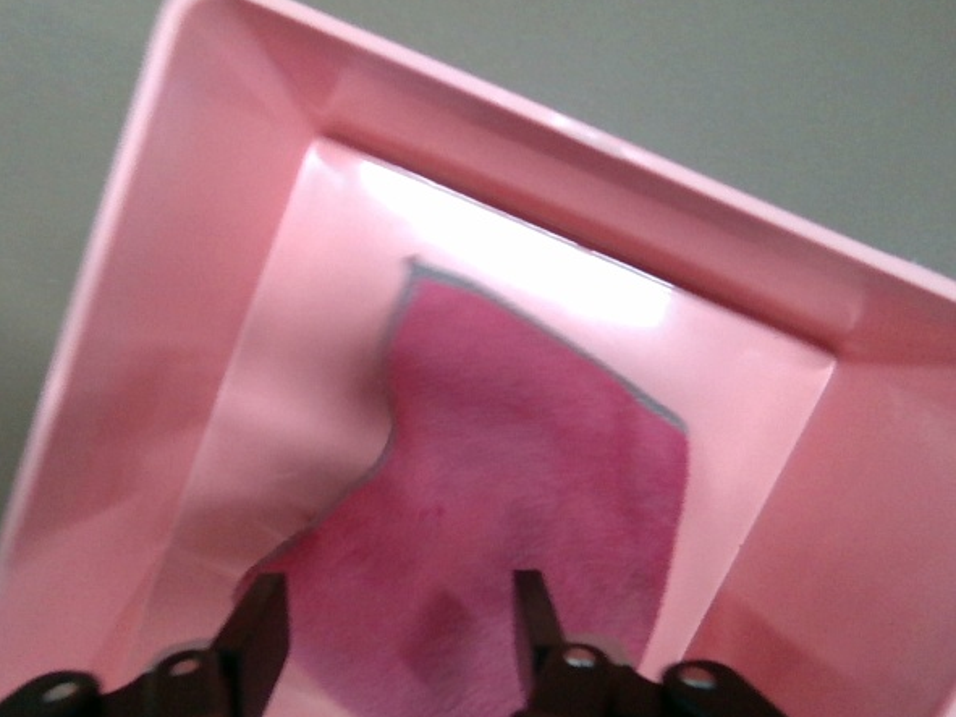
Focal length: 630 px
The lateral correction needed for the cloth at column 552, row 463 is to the right.
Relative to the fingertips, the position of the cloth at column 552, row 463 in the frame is higher.
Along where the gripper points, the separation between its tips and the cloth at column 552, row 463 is 8.2 centimetres.
